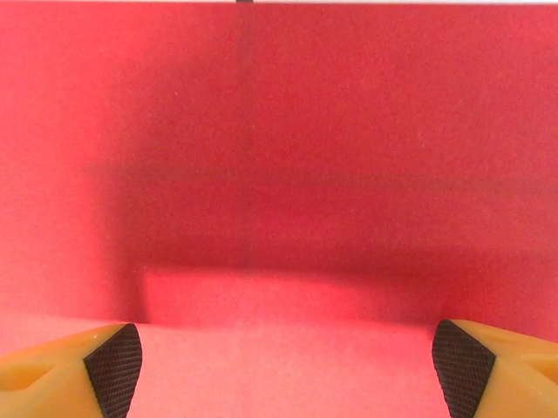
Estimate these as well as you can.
- depth separation the spot at pixel (482, 144) to the spot at pixel (376, 389) (centimetres): 2.2
- camera range to the spot at pixel (353, 393) (centimetres): 10.5
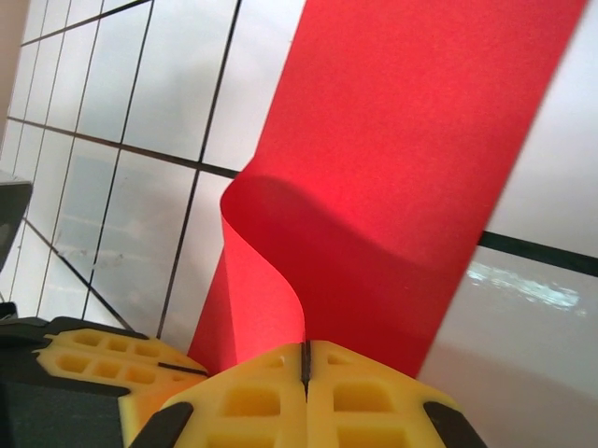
- camera range to the spot at pixel (342, 255) (centimetres): 11.6
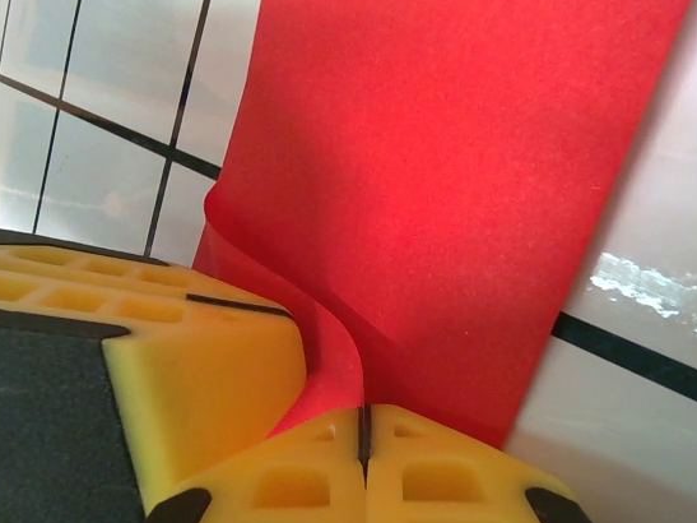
- camera range to the spot at pixel (668, 515) (centimetres): 6.7
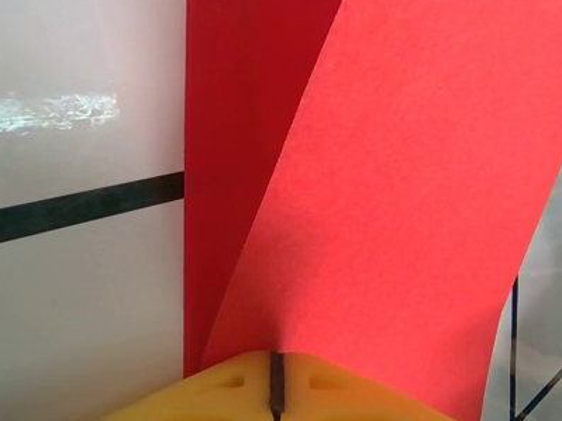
- camera range to the spot at pixel (320, 307) (centimetres): 10.3
